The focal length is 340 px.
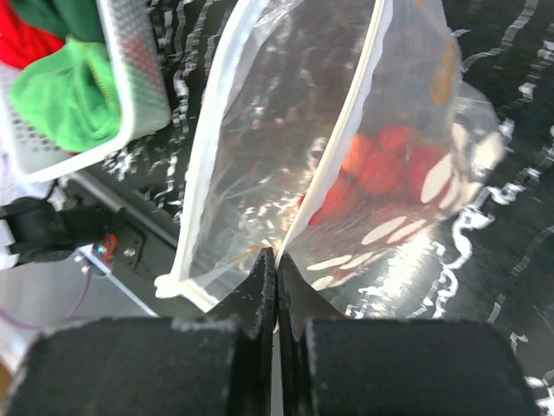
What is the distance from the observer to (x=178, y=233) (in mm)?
497

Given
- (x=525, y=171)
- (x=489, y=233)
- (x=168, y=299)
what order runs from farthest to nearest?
(x=168, y=299) > (x=489, y=233) > (x=525, y=171)

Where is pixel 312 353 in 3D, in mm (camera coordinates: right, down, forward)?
(3, 14, 33)

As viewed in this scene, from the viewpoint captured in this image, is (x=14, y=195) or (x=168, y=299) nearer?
(x=168, y=299)

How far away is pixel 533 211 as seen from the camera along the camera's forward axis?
0.30 meters

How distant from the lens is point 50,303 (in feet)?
2.23

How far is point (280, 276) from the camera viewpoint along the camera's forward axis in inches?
4.35

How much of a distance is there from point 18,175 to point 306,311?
0.55 m

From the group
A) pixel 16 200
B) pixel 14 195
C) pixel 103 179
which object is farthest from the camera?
pixel 14 195

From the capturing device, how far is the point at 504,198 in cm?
30.7

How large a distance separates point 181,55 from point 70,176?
308 mm

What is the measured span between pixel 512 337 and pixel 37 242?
55.2cm

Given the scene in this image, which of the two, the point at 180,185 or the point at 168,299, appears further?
the point at 168,299

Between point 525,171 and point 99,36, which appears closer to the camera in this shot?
point 525,171

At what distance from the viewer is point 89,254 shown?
0.60m

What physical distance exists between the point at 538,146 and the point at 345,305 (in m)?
0.25

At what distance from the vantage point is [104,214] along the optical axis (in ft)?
1.78

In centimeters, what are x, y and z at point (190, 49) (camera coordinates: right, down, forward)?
(-11.8, -21.1, 43.9)

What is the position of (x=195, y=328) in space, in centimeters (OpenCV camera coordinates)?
(-0.8, 1.2, 3.4)

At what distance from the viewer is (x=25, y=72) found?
0.45m

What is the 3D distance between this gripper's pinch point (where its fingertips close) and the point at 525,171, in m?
0.27

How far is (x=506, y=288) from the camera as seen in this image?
0.32 meters

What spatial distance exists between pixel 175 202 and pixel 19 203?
0.644 feet

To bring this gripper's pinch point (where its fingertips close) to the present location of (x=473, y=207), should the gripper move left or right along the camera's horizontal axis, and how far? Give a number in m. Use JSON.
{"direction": "right", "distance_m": 0.185}

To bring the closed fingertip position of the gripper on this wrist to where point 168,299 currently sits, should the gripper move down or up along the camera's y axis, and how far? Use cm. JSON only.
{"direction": "down", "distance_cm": 11.6}

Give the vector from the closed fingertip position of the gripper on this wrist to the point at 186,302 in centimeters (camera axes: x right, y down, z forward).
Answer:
(-13.9, 11.6, 35.7)

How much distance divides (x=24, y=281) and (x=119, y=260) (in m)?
0.32
